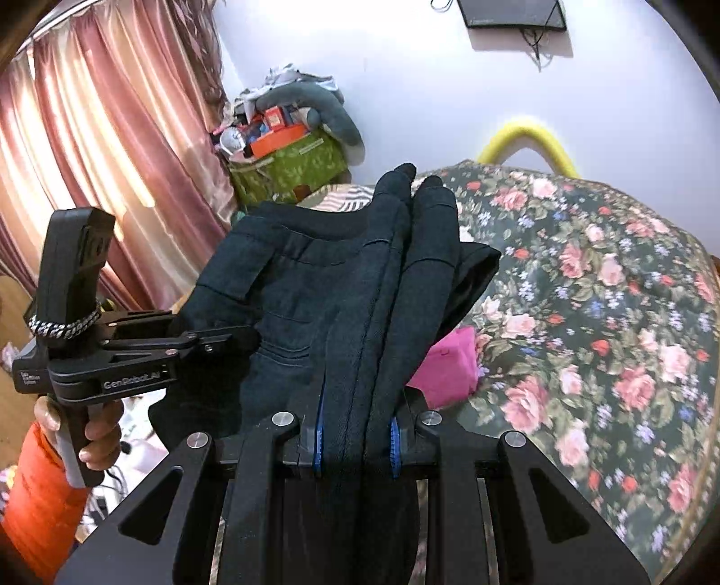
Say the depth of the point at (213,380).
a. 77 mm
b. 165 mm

b

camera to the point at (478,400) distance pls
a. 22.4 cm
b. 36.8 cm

a

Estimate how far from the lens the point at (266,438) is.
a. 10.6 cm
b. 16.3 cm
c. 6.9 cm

c

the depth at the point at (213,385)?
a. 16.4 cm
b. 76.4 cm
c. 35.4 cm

a

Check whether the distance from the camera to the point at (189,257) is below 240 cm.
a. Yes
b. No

a

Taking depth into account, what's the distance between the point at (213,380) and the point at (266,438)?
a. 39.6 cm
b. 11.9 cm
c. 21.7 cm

b

